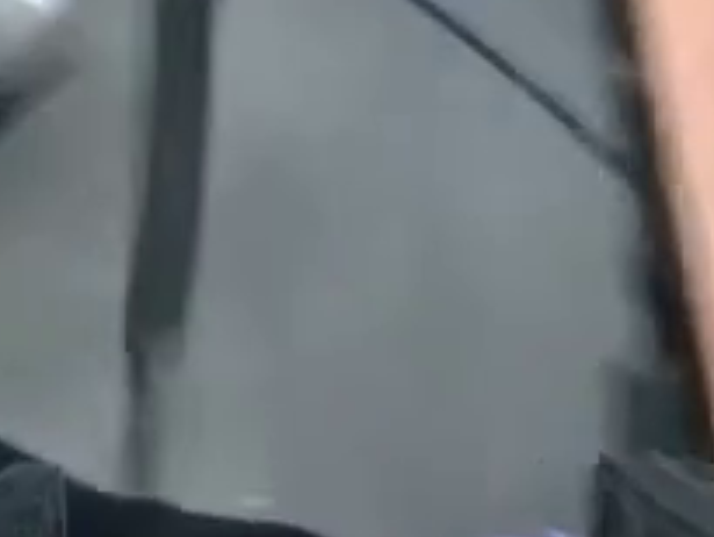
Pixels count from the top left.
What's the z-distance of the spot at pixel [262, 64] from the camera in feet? It's 6.6 ft away.
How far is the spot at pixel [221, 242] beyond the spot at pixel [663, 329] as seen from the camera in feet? by 5.0 ft
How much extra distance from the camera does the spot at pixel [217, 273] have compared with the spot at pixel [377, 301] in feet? 1.0 ft.
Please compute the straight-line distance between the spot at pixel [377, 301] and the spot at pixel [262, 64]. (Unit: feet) 2.0 ft or so.
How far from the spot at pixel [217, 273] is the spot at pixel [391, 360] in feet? They're about 1.5 ft apart.
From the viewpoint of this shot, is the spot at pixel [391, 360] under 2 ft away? no
